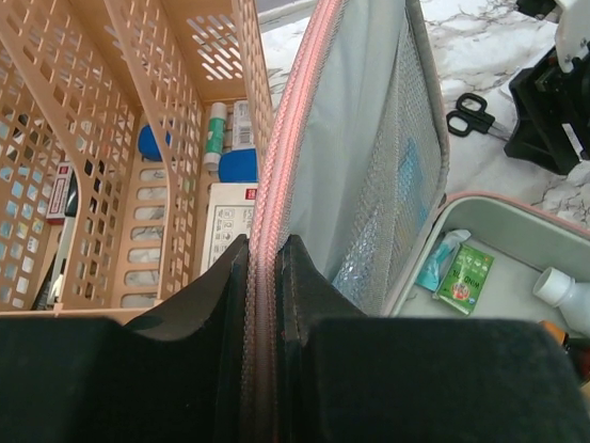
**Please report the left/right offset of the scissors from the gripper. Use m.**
0.226 meters right to line up with the scissors.

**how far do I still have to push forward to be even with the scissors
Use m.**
Roughly 0.286 meters ahead of the tips.

